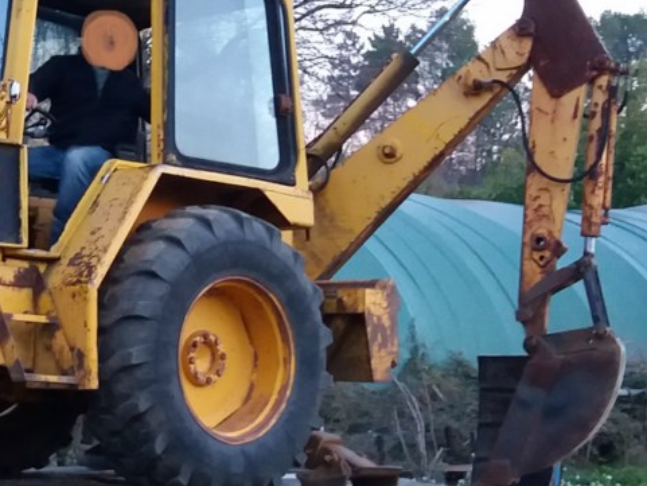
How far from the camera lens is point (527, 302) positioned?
9.59 metres

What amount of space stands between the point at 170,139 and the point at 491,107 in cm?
248

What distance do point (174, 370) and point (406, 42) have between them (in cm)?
857

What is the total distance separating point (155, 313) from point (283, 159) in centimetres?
158

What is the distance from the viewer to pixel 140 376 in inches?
291

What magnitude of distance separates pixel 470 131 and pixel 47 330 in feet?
10.1

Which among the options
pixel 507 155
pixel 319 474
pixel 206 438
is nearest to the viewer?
pixel 206 438

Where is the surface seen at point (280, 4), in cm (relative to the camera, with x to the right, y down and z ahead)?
(-22, -119, 879)

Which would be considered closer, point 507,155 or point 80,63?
point 80,63

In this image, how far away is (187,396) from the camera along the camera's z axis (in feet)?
26.0

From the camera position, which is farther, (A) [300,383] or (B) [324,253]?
(B) [324,253]

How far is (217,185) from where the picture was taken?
825 centimetres

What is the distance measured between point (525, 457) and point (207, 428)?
2291 mm

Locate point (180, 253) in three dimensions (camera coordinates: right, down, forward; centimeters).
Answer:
(-62, 5, 758)

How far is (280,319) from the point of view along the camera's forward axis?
8209 millimetres

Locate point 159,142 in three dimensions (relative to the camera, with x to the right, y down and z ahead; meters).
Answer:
(-0.75, -0.46, 7.97)

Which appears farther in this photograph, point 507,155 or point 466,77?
point 507,155

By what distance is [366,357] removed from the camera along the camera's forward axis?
29.8 feet

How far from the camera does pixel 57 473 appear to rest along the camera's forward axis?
9476 millimetres

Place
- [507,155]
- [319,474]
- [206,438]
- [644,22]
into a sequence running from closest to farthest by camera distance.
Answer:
[206,438] < [319,474] < [507,155] < [644,22]

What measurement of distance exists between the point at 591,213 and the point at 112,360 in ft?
10.3

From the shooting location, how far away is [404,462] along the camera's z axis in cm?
1577

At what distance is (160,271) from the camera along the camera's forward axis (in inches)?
294
